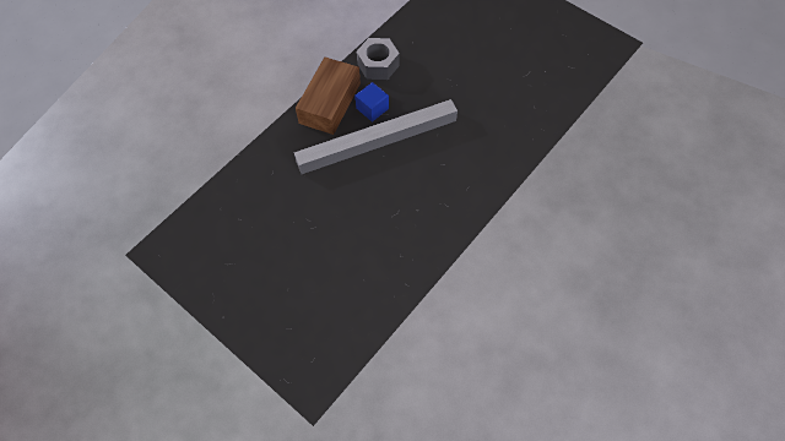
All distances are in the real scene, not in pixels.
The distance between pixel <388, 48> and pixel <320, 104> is 10 cm.
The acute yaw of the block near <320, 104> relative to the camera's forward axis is 22°.
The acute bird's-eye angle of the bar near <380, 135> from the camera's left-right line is 22°.
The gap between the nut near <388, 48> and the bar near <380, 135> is 6 cm.
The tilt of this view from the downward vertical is 27°.
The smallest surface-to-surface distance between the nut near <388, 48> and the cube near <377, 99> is 2 cm.
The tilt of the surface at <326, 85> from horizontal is 0°.
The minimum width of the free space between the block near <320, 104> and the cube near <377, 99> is 1 cm.
